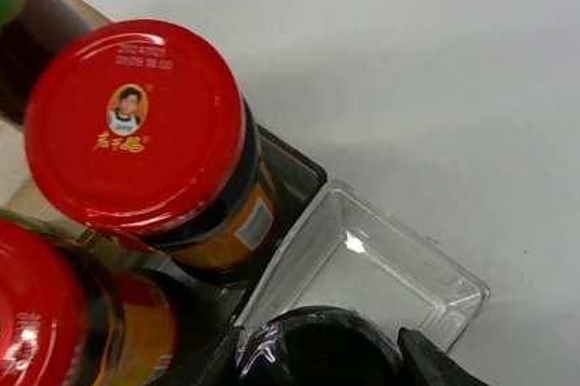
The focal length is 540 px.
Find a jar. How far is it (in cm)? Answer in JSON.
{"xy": [142, 142], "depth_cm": 15.2}
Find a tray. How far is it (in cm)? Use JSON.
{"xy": [347, 255], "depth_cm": 28.1}
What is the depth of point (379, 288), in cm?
27.8
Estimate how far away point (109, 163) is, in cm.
15.2
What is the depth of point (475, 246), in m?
0.28
